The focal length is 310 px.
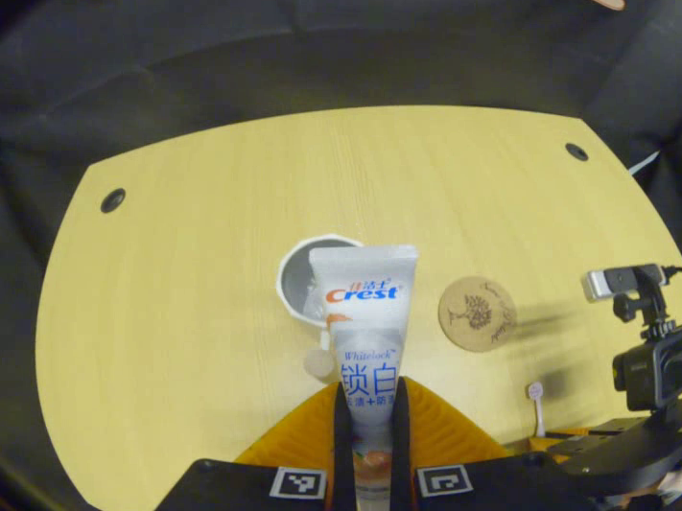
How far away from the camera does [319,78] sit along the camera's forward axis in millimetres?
474

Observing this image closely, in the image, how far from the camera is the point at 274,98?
509mm

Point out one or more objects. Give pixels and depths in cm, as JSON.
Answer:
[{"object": "toothpaste", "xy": [365, 327], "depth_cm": 10.1}, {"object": "cup", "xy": [303, 275], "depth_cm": 28.5}]

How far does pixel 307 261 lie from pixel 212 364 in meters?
0.183

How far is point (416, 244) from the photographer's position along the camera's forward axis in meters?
0.380

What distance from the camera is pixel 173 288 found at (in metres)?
0.368

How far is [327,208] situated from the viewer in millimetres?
420

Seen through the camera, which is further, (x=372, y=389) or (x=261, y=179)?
(x=261, y=179)

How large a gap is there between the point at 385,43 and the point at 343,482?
60.4 centimetres

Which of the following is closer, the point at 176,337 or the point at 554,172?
the point at 176,337

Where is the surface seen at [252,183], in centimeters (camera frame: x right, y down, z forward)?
(-14.1, -12.8, 45.5)

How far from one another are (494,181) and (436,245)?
0.597ft

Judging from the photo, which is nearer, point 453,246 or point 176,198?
point 453,246

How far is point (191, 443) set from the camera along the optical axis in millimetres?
254

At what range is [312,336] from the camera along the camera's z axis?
32.6cm

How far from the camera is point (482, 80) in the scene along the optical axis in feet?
1.530

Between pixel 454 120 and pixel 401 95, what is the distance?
4.74 inches

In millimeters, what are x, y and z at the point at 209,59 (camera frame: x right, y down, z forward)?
(-252, -401, 408)
